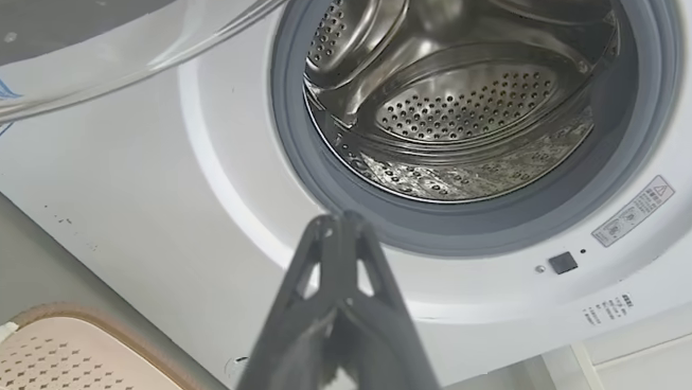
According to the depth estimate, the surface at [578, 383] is 77.5 in from the camera.
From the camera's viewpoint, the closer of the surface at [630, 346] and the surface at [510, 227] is the surface at [510, 227].
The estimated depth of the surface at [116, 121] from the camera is 19.2 in.
